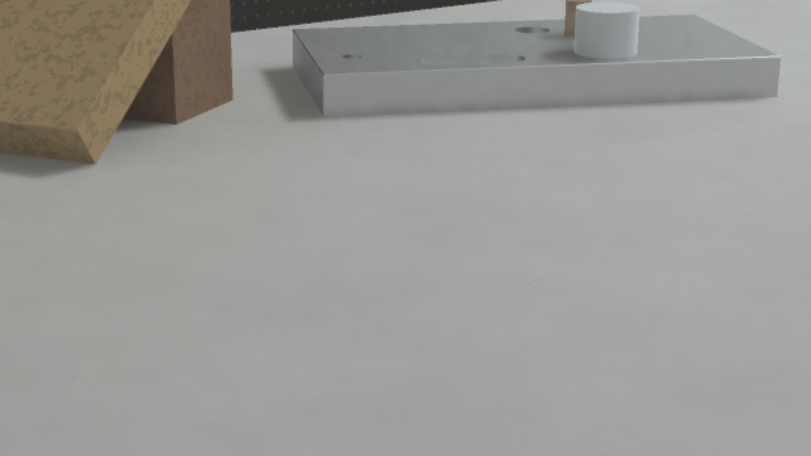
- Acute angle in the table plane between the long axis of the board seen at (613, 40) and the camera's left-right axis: 11 degrees
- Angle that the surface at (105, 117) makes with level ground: 90 degrees
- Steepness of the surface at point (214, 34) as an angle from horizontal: 90 degrees
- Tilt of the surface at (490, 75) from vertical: 1 degree
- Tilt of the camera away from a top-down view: 72 degrees
